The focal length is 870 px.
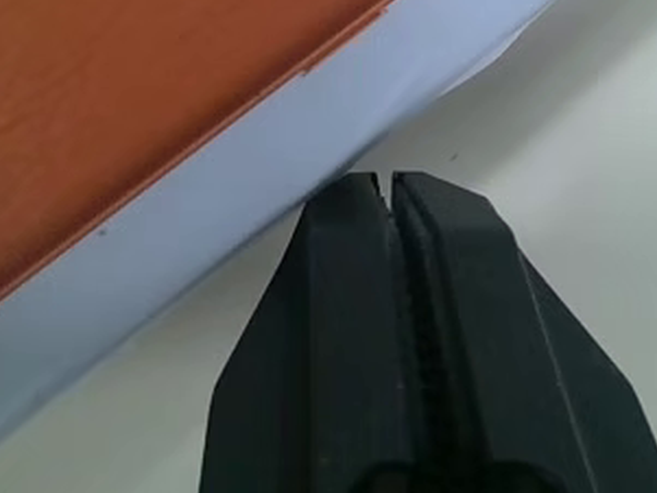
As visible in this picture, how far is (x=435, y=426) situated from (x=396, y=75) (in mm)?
36

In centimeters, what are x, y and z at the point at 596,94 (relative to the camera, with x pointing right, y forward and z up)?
(4.3, 13.8, 2.5)

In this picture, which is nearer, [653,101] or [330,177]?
[330,177]

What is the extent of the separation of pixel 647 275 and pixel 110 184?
90 millimetres

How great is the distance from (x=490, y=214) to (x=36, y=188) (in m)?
0.046

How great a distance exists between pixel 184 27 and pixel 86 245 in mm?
27

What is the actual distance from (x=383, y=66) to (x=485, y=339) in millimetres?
32

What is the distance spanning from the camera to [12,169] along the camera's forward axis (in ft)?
0.287

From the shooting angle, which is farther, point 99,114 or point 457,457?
point 99,114

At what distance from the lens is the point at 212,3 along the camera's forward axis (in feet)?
0.300

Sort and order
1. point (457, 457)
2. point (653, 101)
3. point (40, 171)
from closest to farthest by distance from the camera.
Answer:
point (457, 457) → point (40, 171) → point (653, 101)

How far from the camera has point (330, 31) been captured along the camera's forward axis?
9.5 centimetres

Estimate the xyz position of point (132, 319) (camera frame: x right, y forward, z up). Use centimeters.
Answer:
(-1.9, 8.2, -0.7)

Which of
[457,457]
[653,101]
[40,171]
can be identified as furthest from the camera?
[653,101]

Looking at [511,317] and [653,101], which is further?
[653,101]

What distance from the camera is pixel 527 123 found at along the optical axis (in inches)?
5.25

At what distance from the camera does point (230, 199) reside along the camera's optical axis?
83 mm

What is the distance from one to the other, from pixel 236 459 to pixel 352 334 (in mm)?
13

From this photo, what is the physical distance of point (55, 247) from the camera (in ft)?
0.287

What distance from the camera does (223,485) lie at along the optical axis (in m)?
0.063

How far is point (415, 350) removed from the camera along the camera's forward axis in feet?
0.239

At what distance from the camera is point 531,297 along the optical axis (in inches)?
2.81

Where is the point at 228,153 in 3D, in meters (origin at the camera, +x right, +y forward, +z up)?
(-0.010, 0.083, 0.009)
